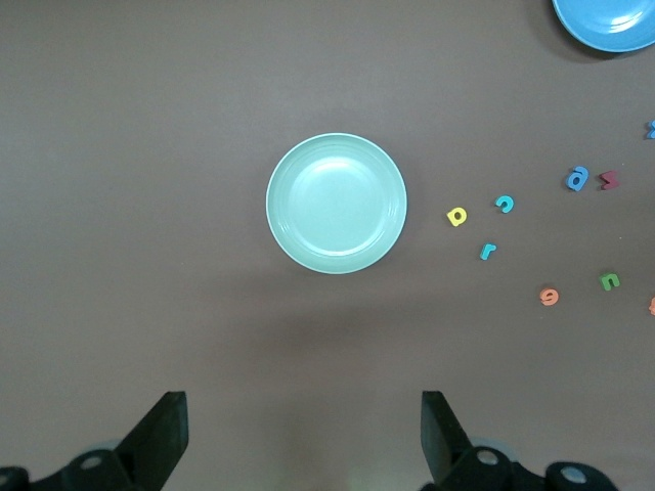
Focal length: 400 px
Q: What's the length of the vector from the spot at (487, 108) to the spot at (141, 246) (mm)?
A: 542
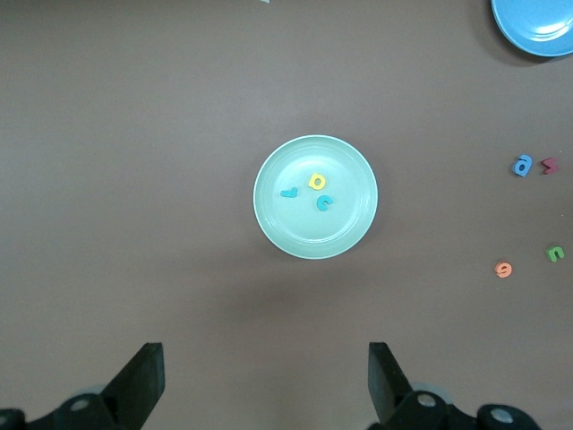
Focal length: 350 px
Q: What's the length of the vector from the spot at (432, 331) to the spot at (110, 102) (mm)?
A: 666
